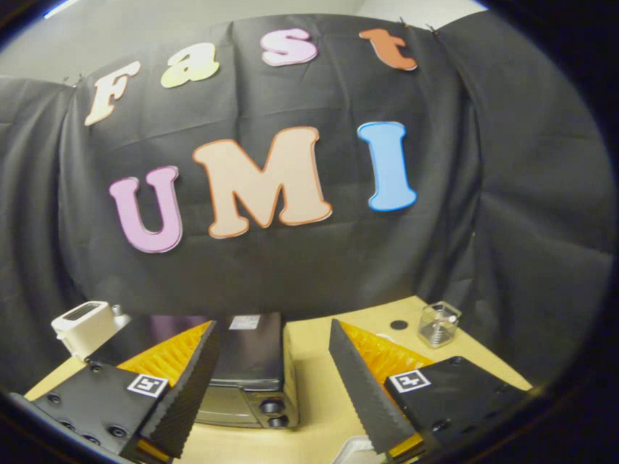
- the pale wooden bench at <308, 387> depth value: 15 inches.
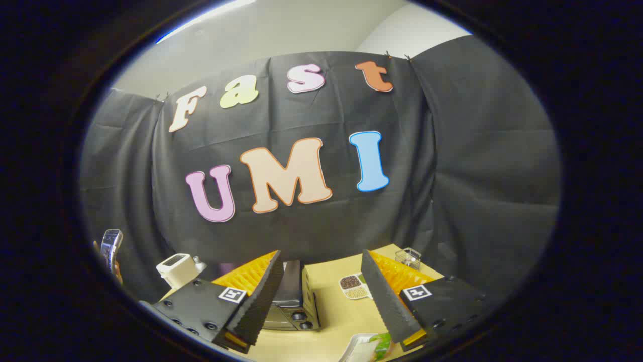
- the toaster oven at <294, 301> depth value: 10 inches.
